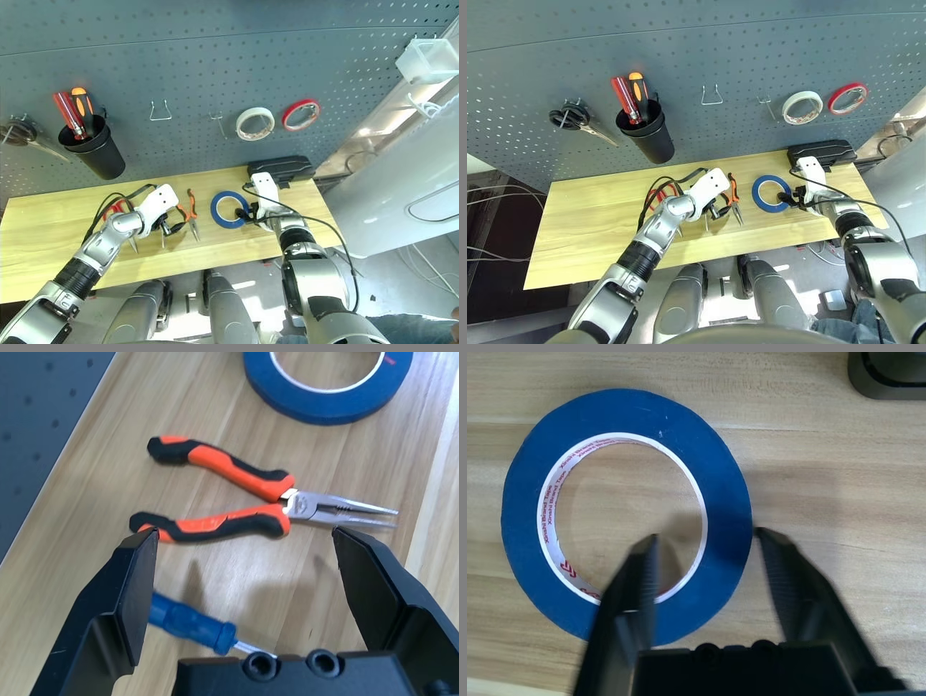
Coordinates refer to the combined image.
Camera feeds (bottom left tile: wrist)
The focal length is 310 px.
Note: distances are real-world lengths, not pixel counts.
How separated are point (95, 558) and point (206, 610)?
0.079m

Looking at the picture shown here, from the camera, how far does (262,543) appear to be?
0.195 metres

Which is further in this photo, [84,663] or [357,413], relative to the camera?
[357,413]

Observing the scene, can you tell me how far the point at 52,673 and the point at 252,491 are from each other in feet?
0.504

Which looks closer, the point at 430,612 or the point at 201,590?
the point at 430,612

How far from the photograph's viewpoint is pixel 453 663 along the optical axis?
0.227 ft

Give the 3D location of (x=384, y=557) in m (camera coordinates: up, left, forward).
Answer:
(-0.011, -0.050, 0.097)

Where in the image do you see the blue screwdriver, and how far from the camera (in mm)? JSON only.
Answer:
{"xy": [193, 623], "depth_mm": 177}

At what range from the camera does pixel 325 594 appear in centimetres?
18.2

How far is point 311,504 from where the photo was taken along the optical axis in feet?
0.622

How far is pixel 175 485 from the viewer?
0.688ft

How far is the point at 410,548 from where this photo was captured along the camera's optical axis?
0.593 feet

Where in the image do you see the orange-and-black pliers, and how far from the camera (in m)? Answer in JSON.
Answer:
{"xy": [240, 475], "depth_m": 0.196}

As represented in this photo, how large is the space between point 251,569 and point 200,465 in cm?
7.6

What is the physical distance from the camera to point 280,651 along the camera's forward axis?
17.9 cm

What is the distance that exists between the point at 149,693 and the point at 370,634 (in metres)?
0.140

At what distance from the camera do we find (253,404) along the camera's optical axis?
0.219 m

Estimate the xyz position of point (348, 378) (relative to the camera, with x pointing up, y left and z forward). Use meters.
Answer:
(0.101, -0.082, 0.213)
